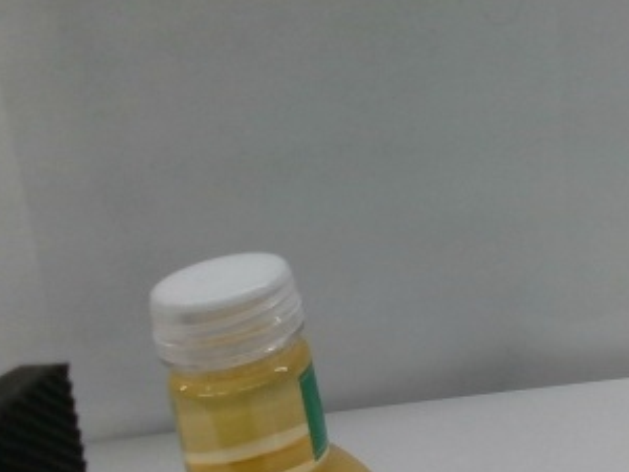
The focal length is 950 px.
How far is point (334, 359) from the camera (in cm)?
60.6
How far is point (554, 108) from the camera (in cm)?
55.8
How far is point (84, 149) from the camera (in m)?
0.560
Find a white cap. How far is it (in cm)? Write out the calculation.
Position in the image: (225, 307)
Edges: (154, 330), (298, 294)
Size in the image = sqrt((298 - 154)**2 + (330 - 294)**2) = 148 px
True size ~ 3.8 cm
Depth = focal length * true size / size in the image = 950 * 3.8 / 148 = 24.4 cm
